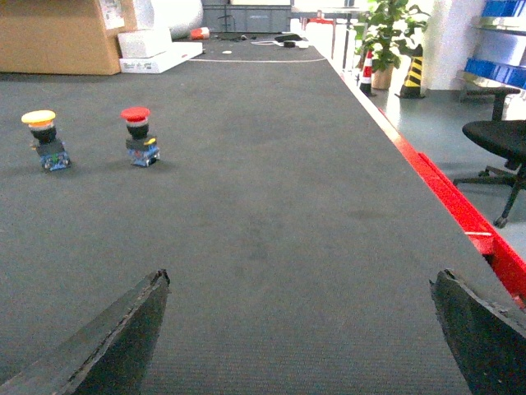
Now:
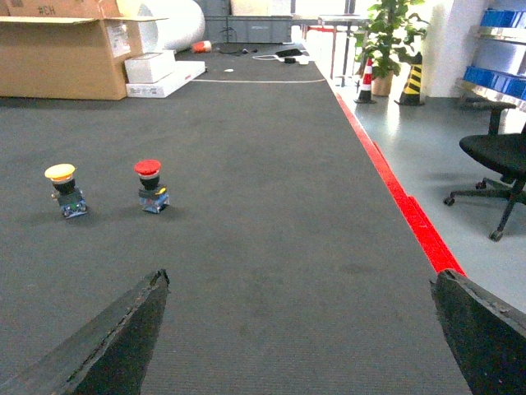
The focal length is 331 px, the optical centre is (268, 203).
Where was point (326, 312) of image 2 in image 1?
[333, 254]
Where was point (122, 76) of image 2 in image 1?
[115, 49]
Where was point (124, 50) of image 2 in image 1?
[118, 23]
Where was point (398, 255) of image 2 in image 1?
[410, 203]
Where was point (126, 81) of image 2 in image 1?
[120, 56]
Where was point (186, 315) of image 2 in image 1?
[173, 257]
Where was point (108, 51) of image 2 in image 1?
[101, 22]
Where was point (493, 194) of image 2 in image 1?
[496, 181]
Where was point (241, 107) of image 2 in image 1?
[238, 80]
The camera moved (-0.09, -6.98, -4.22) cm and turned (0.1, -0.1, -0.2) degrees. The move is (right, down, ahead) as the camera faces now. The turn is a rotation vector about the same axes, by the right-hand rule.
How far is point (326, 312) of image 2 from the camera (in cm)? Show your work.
Match in image 1: (333, 254)
Lens distortion: small
Corrected for the turn = (333, 254) rotated by (-0.1, 0.1, 0.2) degrees = (333, 255)
Disparity in y = 255 - 312 = -57 px
Pixels from centre = 255 - 203 = 52 px
Depth = (focal length × move down - pixels from centre × move ahead) / disparity = (331 × (-6.98) - 52 × (-4.22)) / (-57) = (-2310.38 - (-219.44)) / (-57) = -2090.94 / (-57) = 36.7 cm
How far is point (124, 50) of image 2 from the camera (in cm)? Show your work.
Match in image 1: (118, 23)
Lens distortion: small
Corrected for the turn = (118, 23) rotated by (-0.1, 0.1, 0.2) degrees = (119, 23)
Disparity in y = 23 - 50 = -27 px
Pixels from centre = 23 - 203 = -180 px
Depth = (focal length × move down - pixels from centre × move ahead) / disparity = (331 × (-6.98) - (-180) × (-4.22)) / (-27) = (-2310.38 - 759.6) / (-27) = -3069.98 / (-27) = 113.7 cm
